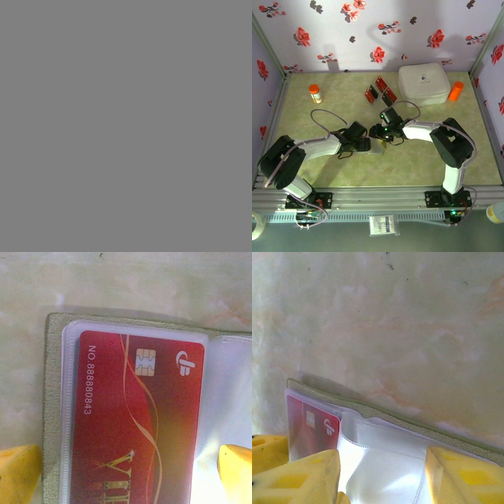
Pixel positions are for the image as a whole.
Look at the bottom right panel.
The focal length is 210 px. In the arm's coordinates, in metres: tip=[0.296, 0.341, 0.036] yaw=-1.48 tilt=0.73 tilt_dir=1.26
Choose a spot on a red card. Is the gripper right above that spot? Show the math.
Red card: at (309, 428)
Where the gripper would land: (404, 443)
Offset right in the image ~ -0.074 m
Offset up in the image ~ -0.006 m, ignoring height (the point only appears above the landing spot because of the viewpoint)
Image right, in the arm's axes = (cos(yaw), sin(yaw)) = (cos(-1.48), sin(-1.48)) = (0.091, -0.996)
Image up, in the arm's axes = (-sin(yaw), cos(yaw)) = (0.996, 0.091)
Move = offset right * image right + offset up * image up = -0.074 * (0.091, -0.996) + (-0.006) * (0.996, 0.091) = (-0.013, 0.073) m
Goal = tip + move = (0.296, 0.341) + (-0.013, 0.073) = (0.283, 0.414) m
Length of the move = sqrt((-0.013)**2 + 0.073**2) = 0.074 m
Lined up (within 0.02 m)? 0.074 >= 0.02, so no
